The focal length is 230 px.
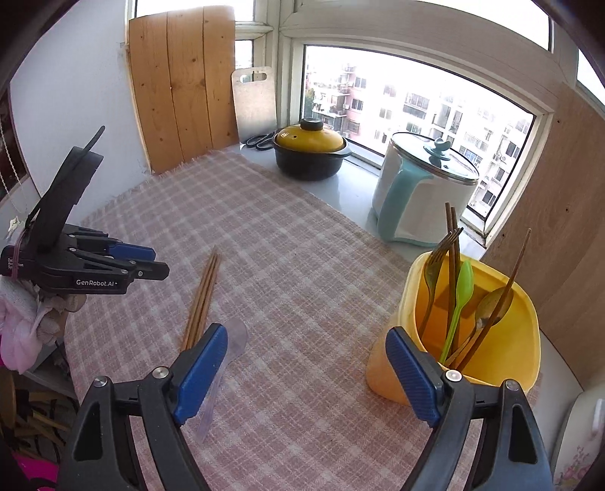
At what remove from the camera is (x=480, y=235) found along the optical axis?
416 mm

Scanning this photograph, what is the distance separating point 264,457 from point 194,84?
0.720m

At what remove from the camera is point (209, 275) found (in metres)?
0.310

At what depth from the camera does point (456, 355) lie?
0.181 metres

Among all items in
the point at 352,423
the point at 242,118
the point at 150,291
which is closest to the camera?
the point at 352,423

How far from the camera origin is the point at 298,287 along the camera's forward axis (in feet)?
1.016

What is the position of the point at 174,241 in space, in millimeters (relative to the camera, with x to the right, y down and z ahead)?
(-220, -35, 349)

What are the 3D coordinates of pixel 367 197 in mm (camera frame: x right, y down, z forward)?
(131, -136, 461)

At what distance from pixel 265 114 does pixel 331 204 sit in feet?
1.377

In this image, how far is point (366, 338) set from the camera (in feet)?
0.878

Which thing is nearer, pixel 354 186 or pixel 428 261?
pixel 428 261

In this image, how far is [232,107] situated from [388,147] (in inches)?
18.04

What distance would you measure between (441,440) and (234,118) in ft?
2.381

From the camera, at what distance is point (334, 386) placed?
0.753ft

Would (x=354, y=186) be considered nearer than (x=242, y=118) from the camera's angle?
Yes

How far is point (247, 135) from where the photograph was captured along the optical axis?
0.608 metres

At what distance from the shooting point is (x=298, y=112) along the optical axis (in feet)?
2.125

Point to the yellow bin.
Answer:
(514,343)
